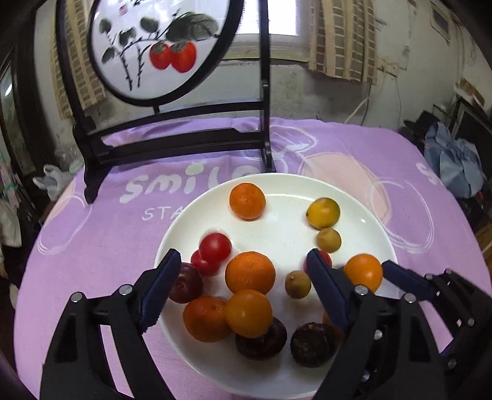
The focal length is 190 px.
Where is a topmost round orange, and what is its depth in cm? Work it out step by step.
Pixel: (247, 201)
Endpoints: (230, 192), (263, 210)
Size in pixels = sqrt((263 - 230)^2 + (210 - 192)^2) = 38 px
Physical size: about 4.5 cm
Distance = focal length * physical size / size in pixels = 190 * 4.5 / 38 = 22.5 cm
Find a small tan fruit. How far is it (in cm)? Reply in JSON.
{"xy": [329, 240], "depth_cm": 18.5}
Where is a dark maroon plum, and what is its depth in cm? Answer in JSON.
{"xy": [186, 282], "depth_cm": 14.3}
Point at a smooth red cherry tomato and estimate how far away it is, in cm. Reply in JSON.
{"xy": [215, 247], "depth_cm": 17.3}
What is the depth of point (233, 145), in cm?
30.2
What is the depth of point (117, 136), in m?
0.406
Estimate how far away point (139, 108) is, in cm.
79.6
